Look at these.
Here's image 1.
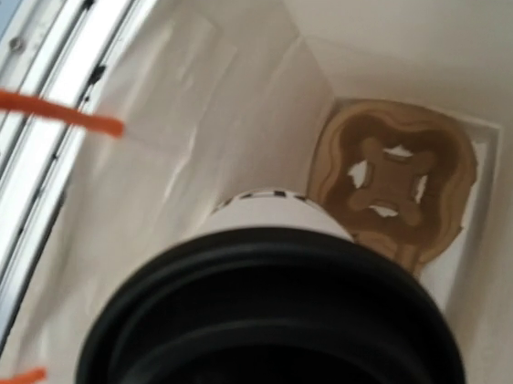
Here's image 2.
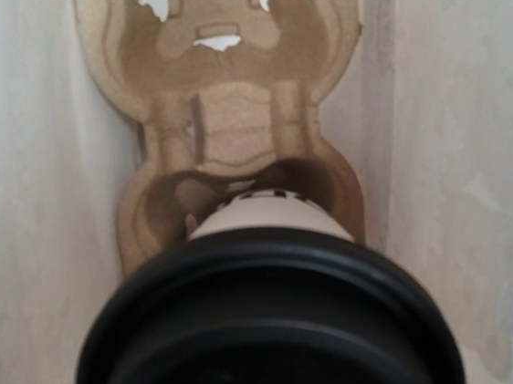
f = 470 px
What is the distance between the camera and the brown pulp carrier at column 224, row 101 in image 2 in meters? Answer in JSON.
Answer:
{"value_m": 0.194}
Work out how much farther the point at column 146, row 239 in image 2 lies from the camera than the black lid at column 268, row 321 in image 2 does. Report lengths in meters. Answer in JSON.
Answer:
{"value_m": 0.133}
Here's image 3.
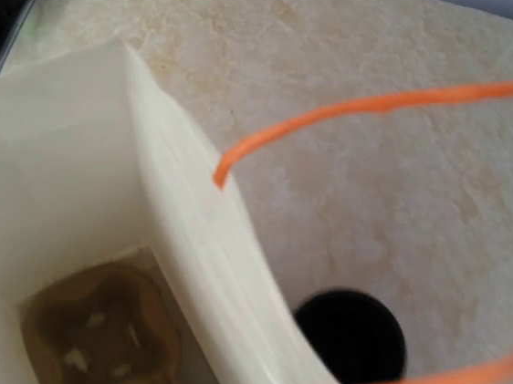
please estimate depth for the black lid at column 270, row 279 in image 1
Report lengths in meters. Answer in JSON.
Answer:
{"value_m": 0.086}
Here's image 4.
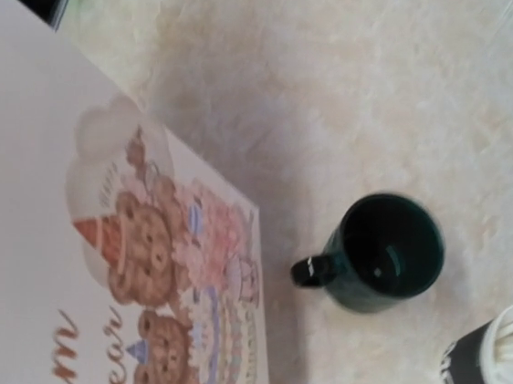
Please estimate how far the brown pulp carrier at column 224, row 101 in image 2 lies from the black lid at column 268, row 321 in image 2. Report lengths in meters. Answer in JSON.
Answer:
{"value_m": 0.131}
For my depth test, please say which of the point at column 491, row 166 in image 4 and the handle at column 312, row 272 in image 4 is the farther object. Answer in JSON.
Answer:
{"value": "point at column 491, row 166 in image 4"}
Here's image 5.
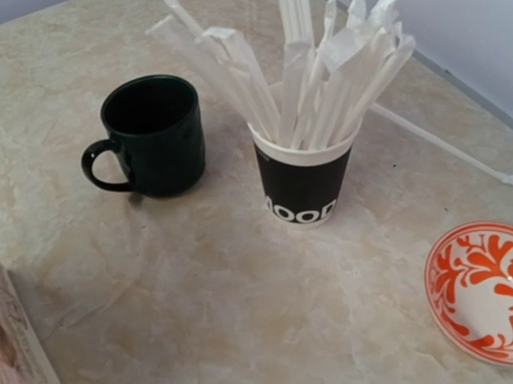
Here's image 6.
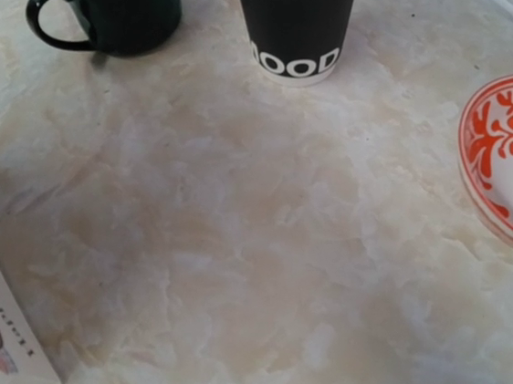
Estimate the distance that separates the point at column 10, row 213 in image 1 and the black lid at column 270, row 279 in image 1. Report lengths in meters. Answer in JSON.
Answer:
{"value_m": 0.286}
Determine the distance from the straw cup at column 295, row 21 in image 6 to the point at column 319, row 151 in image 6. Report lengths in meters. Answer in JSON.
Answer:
{"value_m": 0.085}
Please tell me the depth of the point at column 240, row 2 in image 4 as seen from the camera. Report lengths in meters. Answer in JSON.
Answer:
{"value_m": 0.570}
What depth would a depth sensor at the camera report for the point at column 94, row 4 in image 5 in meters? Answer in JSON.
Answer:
{"value_m": 0.746}
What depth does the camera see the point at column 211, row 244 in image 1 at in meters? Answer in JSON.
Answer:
{"value_m": 0.088}
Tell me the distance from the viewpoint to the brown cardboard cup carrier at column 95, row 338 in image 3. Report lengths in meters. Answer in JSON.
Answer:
{"value_m": 0.345}
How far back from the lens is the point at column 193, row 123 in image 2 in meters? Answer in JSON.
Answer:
{"value_m": 0.197}
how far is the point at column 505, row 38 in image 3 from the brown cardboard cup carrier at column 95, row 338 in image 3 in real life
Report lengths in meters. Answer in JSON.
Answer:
{"value_m": 0.642}
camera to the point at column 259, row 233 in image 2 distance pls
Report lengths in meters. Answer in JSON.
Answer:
{"value_m": 0.091}
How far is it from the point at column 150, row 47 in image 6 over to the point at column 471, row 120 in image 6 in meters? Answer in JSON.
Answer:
{"value_m": 0.241}
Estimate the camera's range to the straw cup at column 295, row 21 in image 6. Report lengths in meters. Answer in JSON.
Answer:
{"value_m": 0.267}
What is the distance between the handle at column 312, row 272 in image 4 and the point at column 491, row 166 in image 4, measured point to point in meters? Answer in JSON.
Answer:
{"value_m": 0.290}
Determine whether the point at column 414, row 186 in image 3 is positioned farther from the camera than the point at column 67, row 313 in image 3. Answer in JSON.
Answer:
{"value": true}
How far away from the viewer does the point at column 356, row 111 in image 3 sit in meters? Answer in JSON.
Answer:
{"value_m": 0.492}
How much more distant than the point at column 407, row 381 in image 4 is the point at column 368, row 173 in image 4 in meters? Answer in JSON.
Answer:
{"value_m": 0.089}
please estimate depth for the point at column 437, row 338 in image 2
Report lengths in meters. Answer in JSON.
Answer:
{"value_m": 0.093}
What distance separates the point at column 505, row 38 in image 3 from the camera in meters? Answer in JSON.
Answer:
{"value_m": 0.602}
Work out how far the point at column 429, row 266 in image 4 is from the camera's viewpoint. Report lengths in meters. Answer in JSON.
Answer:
{"value_m": 0.363}
